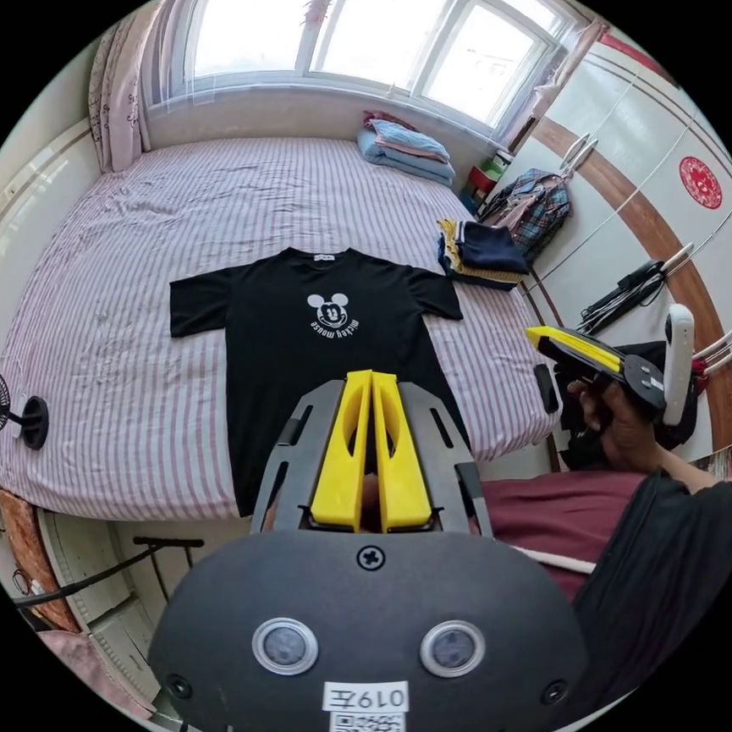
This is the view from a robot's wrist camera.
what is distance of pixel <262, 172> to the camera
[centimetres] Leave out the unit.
80.5

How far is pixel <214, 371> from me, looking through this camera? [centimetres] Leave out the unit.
48.2

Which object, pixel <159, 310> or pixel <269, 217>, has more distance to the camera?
pixel <269, 217>

